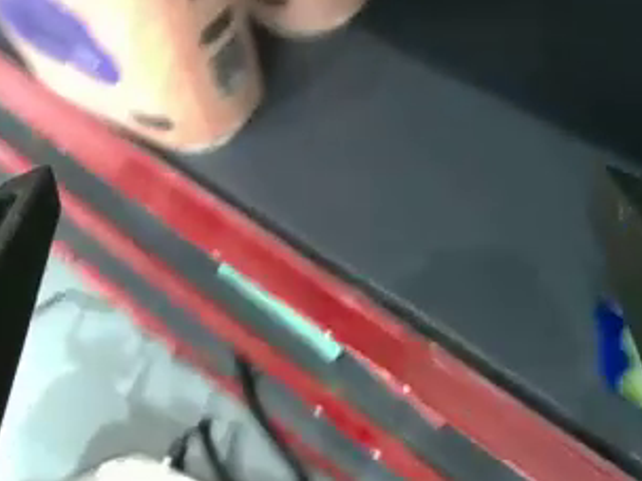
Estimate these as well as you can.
Operator: How much more distant from the viewpoint is point (379, 43) than point (609, 361)? No need to be exact. Write numbers in words.
Robot: nine centimetres
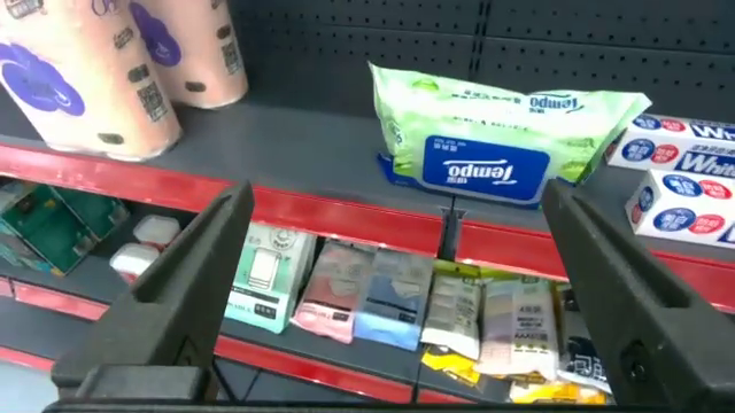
Operator: How much more distant from the viewpoint is point (517, 60) than point (163, 285)? No need to be exact. Write numbers in words.
Robot: forty-two centimetres
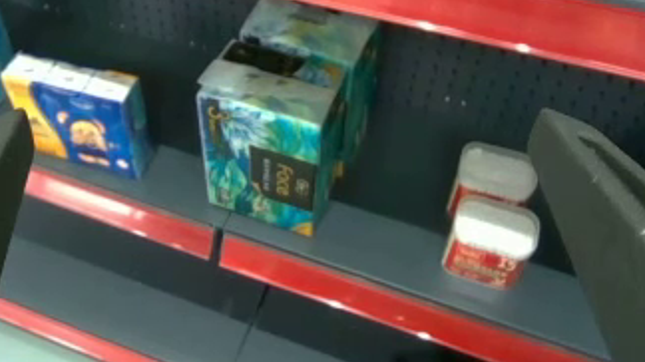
Operator: How much more distant from the viewpoint is point (92, 351) than point (442, 138)? No need to be exact. Write numbers in words.
Robot: thirteen centimetres
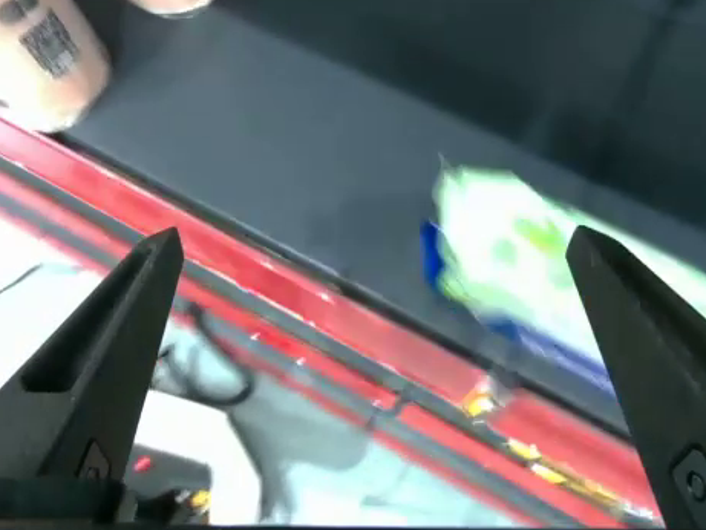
Operator: How much more distant from the viewpoint is point (575, 58) than point (400, 374)? No need to be exact. Write numbers in words.
Robot: five centimetres
